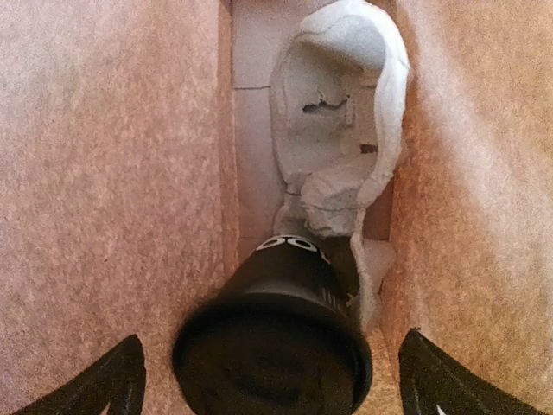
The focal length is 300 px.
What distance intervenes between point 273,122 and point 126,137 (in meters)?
0.12

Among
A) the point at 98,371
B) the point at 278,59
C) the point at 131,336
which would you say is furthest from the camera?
the point at 278,59

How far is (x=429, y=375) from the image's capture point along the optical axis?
0.07 metres

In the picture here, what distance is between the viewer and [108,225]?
92 millimetres

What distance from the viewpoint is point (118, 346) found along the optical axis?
0.08 metres

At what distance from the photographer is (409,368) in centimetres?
8.5

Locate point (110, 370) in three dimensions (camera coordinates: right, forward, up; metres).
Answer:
(-0.047, 0.070, -0.049)

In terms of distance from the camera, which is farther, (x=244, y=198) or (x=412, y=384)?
(x=244, y=198)

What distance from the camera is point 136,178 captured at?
10.6 centimetres

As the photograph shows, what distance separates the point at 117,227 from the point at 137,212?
0.01 m

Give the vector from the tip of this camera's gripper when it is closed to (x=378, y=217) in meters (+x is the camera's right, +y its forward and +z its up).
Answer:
(0.077, 0.111, 0.043)

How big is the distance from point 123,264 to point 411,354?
0.11m

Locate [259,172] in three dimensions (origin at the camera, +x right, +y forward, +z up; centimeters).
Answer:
(-0.7, 21.2, 2.3)

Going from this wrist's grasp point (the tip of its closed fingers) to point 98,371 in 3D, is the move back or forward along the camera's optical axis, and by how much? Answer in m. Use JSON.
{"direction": "back", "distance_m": 0.027}

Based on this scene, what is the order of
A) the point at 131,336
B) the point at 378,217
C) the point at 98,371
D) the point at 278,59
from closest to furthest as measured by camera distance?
the point at 98,371 < the point at 131,336 < the point at 278,59 < the point at 378,217

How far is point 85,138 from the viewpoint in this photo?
0.256 ft

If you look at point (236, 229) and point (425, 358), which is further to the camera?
point (236, 229)

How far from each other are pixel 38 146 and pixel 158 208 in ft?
0.21

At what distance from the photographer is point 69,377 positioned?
0.07 m

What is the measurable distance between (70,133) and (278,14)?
0.17 meters

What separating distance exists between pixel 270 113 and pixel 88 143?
0.14m

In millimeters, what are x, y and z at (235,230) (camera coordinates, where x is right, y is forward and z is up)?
(-25, 219, -19)

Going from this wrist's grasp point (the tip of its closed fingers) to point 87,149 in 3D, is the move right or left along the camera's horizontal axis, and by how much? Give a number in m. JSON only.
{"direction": "left", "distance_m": 0.057}

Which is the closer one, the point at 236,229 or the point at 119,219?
the point at 119,219

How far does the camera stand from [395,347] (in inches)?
6.84

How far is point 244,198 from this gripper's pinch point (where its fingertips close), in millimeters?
138

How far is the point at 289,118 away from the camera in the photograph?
0.19 metres
